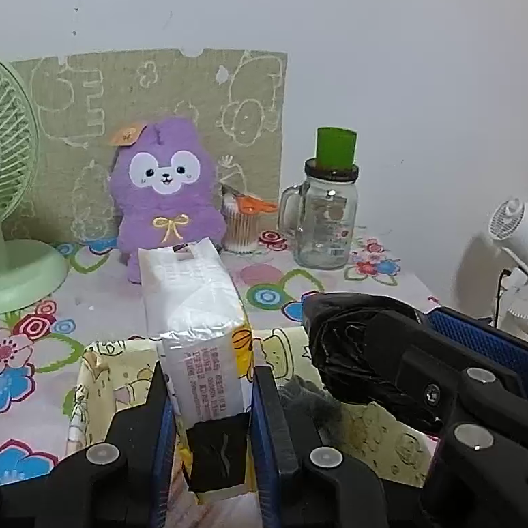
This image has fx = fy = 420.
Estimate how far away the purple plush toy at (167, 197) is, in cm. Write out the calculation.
True span ≈ 12.4 cm
Opposite edges: (118, 207), (212, 189)
Apparent span = √((212 − 118)² + (207 − 189)²) = 96 px
Depth = focal length × true span ÷ apparent span = 420 × 12.4 ÷ 96 = 54.2 cm
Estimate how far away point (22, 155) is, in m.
0.384
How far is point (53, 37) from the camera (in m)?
0.488
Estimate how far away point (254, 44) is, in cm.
53.8
